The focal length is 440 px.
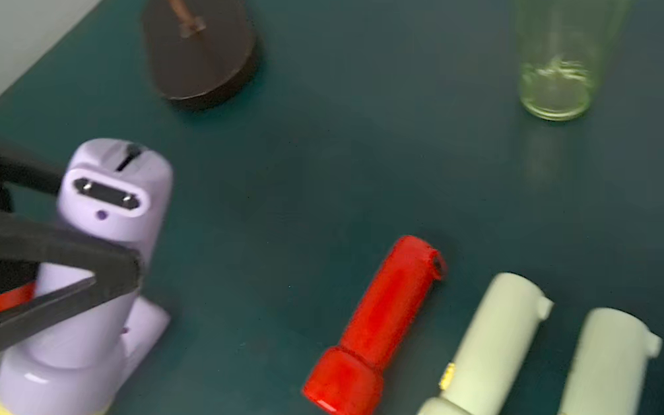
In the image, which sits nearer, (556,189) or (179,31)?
(556,189)

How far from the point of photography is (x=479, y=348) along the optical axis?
26.1 cm

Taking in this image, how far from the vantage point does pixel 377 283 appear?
0.302m

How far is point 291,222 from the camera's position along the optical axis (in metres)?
0.393

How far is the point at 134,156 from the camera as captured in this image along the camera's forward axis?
191 millimetres

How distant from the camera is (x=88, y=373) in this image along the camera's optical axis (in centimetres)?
20.2

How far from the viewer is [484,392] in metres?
0.248

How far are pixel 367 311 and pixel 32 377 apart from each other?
0.576ft

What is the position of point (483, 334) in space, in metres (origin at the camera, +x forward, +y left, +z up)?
(0.264, -0.095, -0.073)

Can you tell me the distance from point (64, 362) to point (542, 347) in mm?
266

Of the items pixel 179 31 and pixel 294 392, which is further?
pixel 179 31

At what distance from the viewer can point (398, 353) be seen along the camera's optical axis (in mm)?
311

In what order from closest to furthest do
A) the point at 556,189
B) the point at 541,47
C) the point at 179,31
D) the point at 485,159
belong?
the point at 541,47, the point at 556,189, the point at 485,159, the point at 179,31

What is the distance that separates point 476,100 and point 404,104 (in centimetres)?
6.8

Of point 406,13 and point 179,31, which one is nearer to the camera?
point 406,13

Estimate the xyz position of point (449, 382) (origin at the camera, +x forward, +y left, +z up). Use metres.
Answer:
(0.260, -0.072, -0.098)

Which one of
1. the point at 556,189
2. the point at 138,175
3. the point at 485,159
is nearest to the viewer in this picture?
the point at 138,175

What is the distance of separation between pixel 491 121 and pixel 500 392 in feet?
0.724

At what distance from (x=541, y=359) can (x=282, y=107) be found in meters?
0.323

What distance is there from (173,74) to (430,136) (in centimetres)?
29.2

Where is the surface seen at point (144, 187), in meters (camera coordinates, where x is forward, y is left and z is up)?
(0.180, 0.070, 0.007)

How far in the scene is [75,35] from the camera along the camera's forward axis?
2.118ft

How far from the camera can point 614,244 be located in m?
0.300
